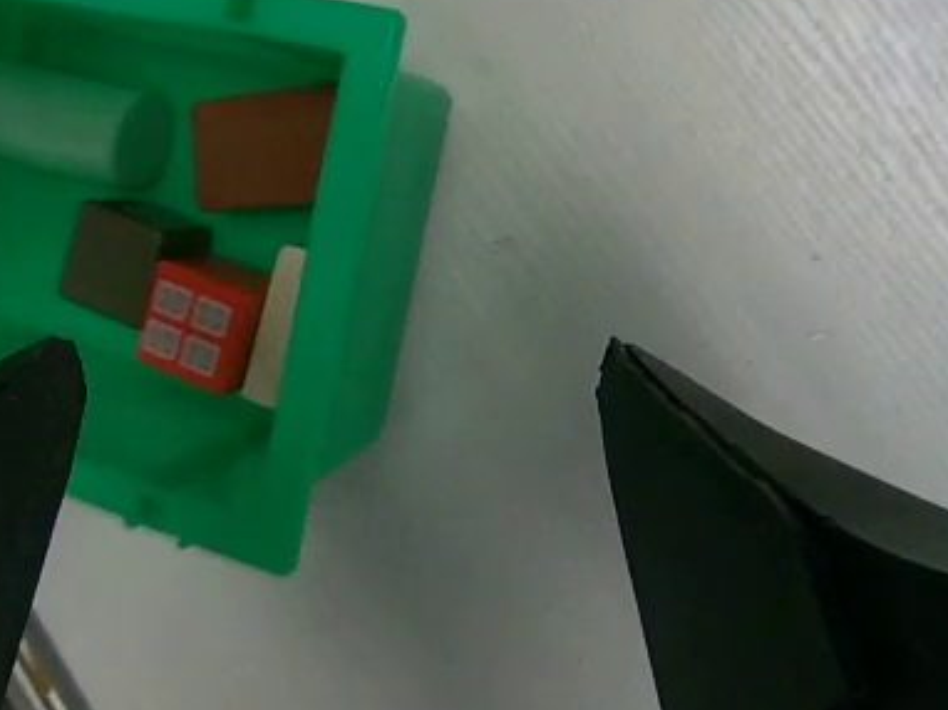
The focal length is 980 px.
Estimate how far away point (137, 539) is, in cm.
31.1
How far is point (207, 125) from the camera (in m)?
0.260
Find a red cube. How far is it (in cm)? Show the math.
Position in the image: (207, 301)
Edges: (146, 306), (254, 335)
Span in the image = sqrt((254 - 146)^2 + (335 - 306)^2) = 112 px
True span: about 3.2 cm
Depth = focal length * true span / span in the image = 980 * 3.2 / 112 = 28.0 cm
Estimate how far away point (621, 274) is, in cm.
25.3
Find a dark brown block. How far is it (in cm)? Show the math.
Position in the image: (256, 142)
Edges: (262, 95), (268, 207)
Span in the image = sqrt((268 - 262)^2 + (207 - 95)^2) = 112 px
True span: about 2.9 cm
Depth = focal length * true span / span in the image = 980 * 2.9 / 112 = 25.4 cm
